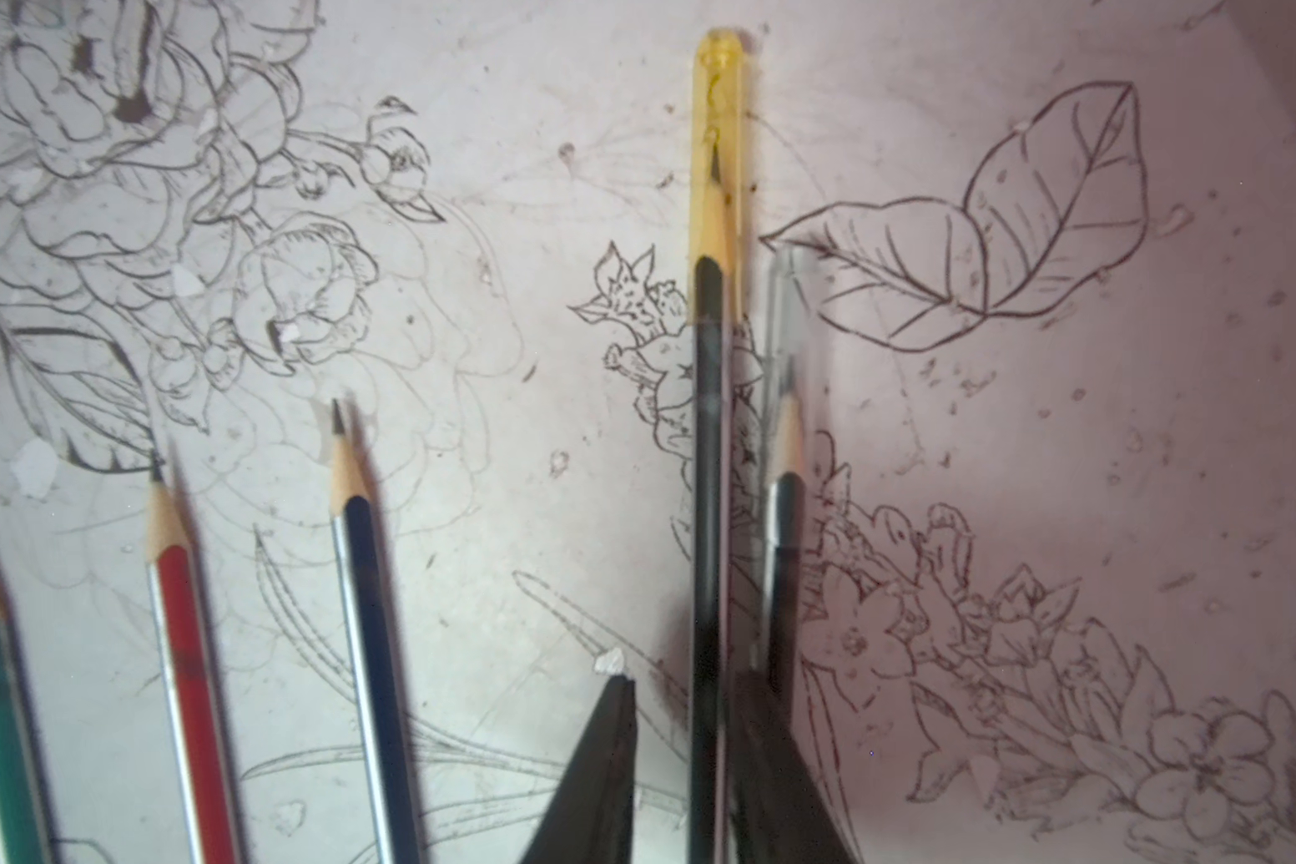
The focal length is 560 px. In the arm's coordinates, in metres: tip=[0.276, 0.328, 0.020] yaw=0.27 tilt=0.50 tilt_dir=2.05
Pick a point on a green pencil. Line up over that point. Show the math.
Green pencil: at (30, 837)
Where the gripper would land: (689, 686)
Error right in the picture ~ -0.140 m
Error up in the picture ~ -0.039 m
Picture right, in the arm's axes = (cos(yaw), sin(yaw)) = (cos(0.27), sin(0.27)) = (0.964, 0.267)
Picture up, in the arm's axes = (-sin(yaw), cos(yaw)) = (-0.267, 0.964)
Move = error right * picture right + error up * picture up = -0.140 * (0.964, 0.267) + (-0.039) * (-0.267, 0.964) = (-0.125, -0.075) m
Goal = tip + move = (0.276, 0.328) + (-0.125, -0.075) = (0.151, 0.253) m
Distance to move = sqrt((-0.125)**2 + (-0.075)**2) = 0.146 m
Lined up before moving (within 0.02 m)? 0.146 >= 0.02, so no
